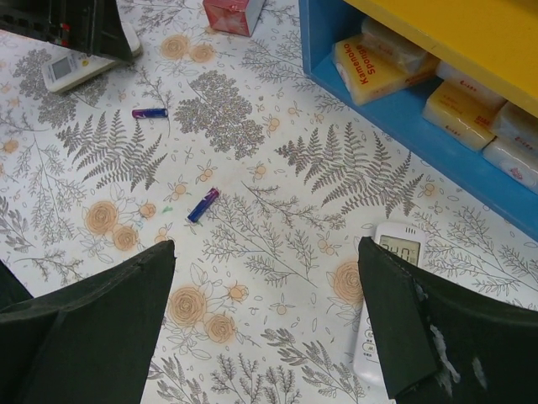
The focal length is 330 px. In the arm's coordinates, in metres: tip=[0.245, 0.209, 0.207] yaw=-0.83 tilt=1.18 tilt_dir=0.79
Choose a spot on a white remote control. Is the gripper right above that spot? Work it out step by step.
White remote control: at (68, 71)
Going straight down, the gripper lands at: (295, 281)
Gap right in the picture ≈ -0.278 m
Gap up in the picture ≈ 0.259 m
Picture right, in the arm's axes = (cos(yaw), sin(yaw)) = (cos(-0.83), sin(-0.83)) = (0.675, -0.738)
Picture up, in the arm's axes = (-sin(yaw), cos(yaw)) = (0.738, 0.675)
Move = gap right × picture right + gap up × picture up = -0.278 × (0.675, -0.738) + 0.259 × (0.738, 0.675) = (0.003, 0.380) m
New position = tip + move = (0.245, 0.209) + (0.003, 0.380) = (0.248, 0.589) m
Distance to move = √(0.003² + 0.380²) = 0.380 m
Lined up (within 0.02 m)? 0.380 ≥ 0.02, so no
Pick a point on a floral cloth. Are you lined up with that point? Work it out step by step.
Floral cloth: at (99, 184)
Going straight down, the gripper lands at: (295, 281)
Gap right in the picture ≈ -0.229 m
Gap up in the picture ≈ 0.114 m
Picture right, in the arm's axes = (cos(yaw), sin(yaw)) = (cos(-0.83), sin(-0.83)) = (0.675, -0.738)
Picture up, in the arm's axes = (-sin(yaw), cos(yaw)) = (0.738, 0.675)
Move = gap right × picture right + gap up × picture up = -0.229 × (0.675, -0.738) + 0.114 × (0.738, 0.675) = (-0.070, 0.246) m
New position = tip + move = (0.245, 0.209) + (-0.070, 0.246) = (0.175, 0.455) m
Distance to move = √((-0.070)² + 0.246²) = 0.256 m
Lined up (within 0.02 m)? 0.256 ≥ 0.02, so no
